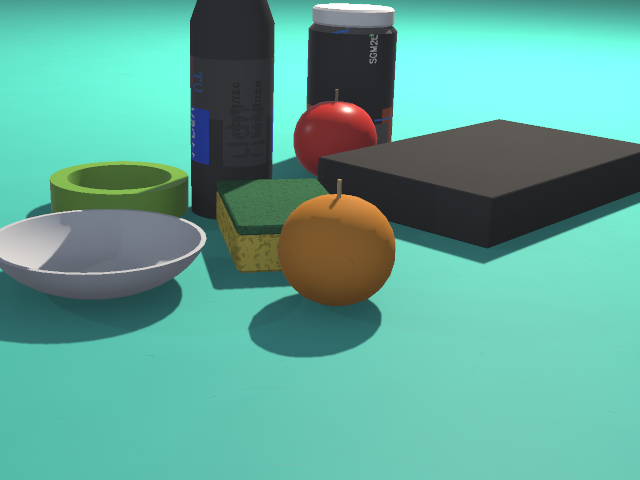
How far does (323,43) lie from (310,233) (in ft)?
1.218

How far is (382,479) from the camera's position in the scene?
387 millimetres

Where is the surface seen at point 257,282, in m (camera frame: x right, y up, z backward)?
(-0.037, -0.025, -0.594)

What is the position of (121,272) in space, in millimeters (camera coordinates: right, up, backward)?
(-105, -17, -523)

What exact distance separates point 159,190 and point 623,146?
39.5 centimetres

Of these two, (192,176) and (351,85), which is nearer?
(192,176)

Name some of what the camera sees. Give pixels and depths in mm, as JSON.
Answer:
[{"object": "jar", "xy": [354, 60], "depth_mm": 858}]

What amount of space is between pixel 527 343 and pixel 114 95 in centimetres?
80.8

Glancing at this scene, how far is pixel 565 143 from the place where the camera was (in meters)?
0.838

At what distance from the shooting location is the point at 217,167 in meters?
0.704

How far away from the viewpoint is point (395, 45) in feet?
2.892

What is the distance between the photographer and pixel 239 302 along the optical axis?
56.2 centimetres

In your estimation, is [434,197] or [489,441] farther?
[434,197]

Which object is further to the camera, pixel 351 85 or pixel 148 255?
pixel 351 85

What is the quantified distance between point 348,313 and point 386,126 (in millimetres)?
374

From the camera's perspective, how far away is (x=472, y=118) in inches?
44.58

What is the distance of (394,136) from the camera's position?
102.1cm

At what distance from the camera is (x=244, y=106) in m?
0.692
